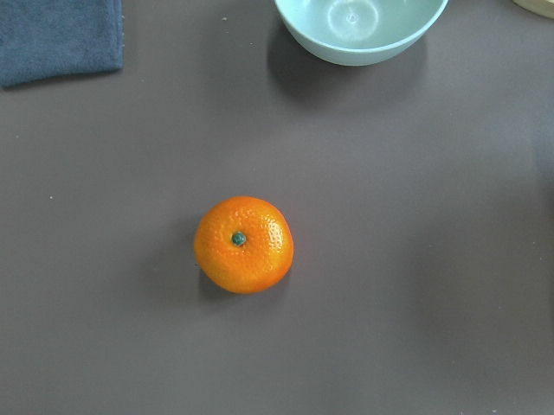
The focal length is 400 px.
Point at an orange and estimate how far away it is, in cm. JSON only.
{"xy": [243, 238], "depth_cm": 27.1}
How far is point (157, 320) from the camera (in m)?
0.319
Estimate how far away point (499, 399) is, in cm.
28.9
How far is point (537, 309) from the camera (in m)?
0.298
